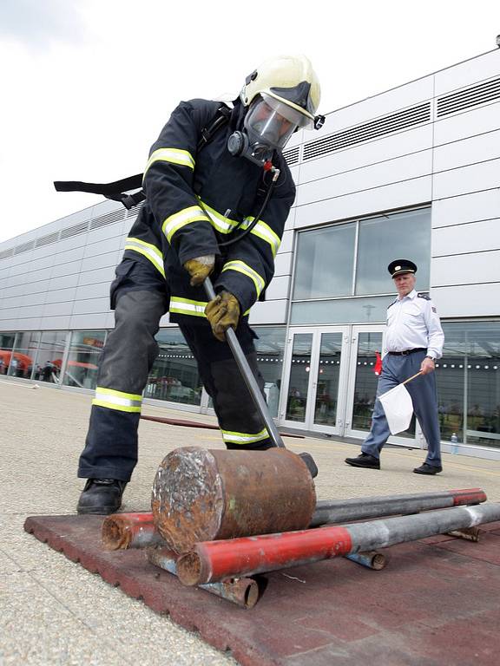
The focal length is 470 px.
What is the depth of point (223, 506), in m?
1.04
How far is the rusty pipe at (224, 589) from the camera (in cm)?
91.5
